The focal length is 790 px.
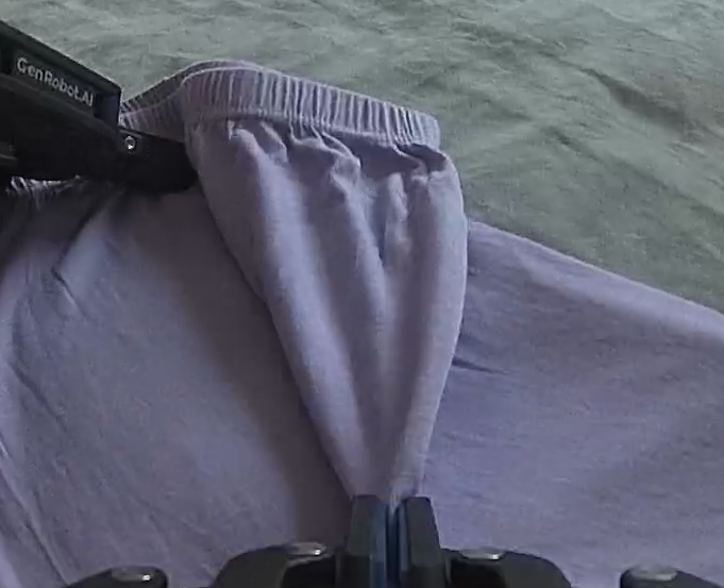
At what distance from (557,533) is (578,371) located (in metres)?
0.044

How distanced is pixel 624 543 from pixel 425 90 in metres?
0.236

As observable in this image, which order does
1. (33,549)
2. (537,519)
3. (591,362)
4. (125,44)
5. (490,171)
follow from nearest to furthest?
(33,549) → (537,519) → (591,362) → (490,171) → (125,44)

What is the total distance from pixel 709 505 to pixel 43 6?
1.478 ft

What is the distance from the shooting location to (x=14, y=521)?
0.162m

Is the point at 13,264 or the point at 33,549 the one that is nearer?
the point at 33,549

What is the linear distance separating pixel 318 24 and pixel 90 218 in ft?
0.703

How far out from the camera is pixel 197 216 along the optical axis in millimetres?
227

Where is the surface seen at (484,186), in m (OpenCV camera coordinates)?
(0.047, -0.042, 0.303)

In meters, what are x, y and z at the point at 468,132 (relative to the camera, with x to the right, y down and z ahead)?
(0.044, -0.068, 0.327)

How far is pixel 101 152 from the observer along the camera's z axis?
0.717ft

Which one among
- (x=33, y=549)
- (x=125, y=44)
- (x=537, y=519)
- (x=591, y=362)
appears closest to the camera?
(x=33, y=549)

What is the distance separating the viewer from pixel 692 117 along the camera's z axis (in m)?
0.338

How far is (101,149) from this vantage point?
218 mm

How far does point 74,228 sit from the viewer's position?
231 millimetres

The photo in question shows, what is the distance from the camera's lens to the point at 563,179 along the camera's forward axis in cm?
30.5

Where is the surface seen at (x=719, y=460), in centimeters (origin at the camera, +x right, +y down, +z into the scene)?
(9.2, 4.3, 18.6)

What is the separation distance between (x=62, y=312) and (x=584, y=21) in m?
0.324

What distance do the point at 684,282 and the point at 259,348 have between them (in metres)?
0.157

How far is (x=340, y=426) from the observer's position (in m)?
0.174

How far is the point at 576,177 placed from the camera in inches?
12.06

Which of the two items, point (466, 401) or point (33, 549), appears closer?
point (33, 549)

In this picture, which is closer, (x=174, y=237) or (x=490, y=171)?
(x=174, y=237)
